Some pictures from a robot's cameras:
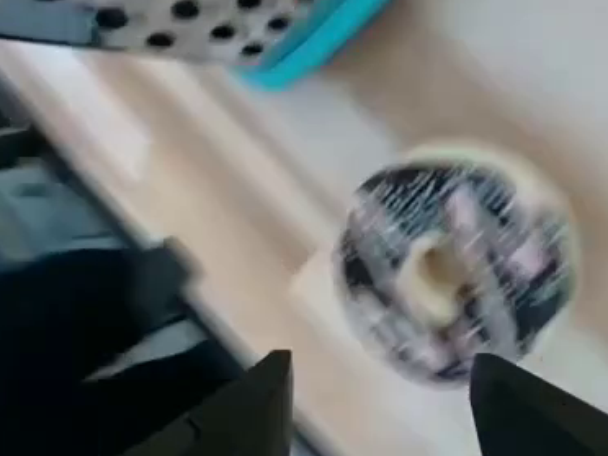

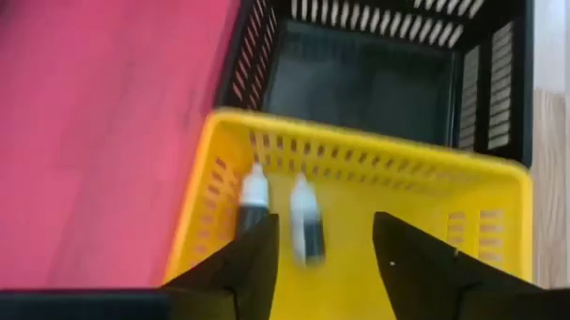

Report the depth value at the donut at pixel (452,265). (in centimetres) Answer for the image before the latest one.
Approx. 17.1 centimeters
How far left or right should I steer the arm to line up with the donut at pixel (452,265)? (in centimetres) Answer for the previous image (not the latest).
Right by 2.7 centimeters
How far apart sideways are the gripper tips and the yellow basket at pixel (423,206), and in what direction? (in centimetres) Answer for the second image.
Right by 6.4 centimeters
